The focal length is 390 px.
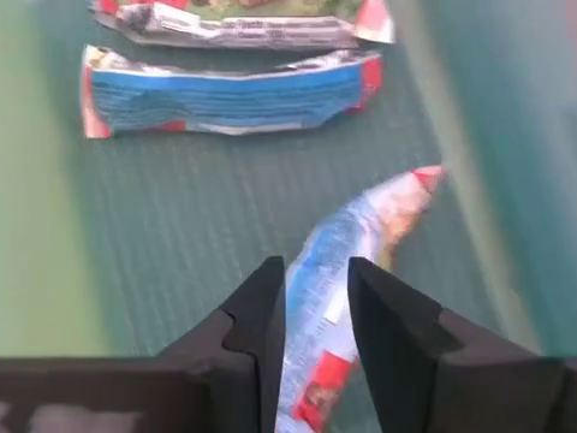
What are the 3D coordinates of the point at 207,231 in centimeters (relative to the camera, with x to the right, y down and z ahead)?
(-3.8, 0.7, 18.3)

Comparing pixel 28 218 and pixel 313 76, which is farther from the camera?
pixel 28 218

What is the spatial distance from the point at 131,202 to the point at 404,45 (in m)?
0.146

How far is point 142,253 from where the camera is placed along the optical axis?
184mm

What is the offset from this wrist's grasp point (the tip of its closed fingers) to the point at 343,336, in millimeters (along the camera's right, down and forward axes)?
(14, 28, 42)

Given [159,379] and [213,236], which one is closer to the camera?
[159,379]

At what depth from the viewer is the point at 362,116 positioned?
0.589 feet

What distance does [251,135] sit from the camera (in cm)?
18.4

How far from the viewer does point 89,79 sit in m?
0.175

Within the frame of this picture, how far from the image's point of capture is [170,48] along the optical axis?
0.187 metres

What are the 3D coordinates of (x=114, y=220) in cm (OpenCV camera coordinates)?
(-8.4, 0.2, 18.5)

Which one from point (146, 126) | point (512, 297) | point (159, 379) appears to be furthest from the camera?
point (146, 126)

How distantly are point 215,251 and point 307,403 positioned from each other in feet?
0.248

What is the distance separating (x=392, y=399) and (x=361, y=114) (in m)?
0.132

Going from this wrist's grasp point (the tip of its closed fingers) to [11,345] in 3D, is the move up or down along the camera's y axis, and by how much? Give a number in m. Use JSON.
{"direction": "down", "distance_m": 0.045}

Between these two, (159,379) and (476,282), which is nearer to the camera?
(159,379)

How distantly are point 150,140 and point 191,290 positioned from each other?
7.5 cm

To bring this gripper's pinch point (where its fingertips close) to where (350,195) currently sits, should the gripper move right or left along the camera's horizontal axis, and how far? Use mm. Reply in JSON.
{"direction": "right", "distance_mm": 21}

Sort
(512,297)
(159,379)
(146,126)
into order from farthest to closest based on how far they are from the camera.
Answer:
(146,126) → (512,297) → (159,379)

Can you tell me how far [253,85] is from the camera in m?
0.168

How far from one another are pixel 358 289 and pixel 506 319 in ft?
0.349

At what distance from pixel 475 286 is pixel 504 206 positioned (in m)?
0.036

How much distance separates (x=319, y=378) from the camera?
15.1 cm

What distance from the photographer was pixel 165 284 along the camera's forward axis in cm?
18.2

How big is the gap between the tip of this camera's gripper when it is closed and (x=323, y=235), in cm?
4.9

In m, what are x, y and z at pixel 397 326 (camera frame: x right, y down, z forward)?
(0.020, 0.021, 0.074)

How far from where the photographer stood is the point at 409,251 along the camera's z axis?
0.573 feet
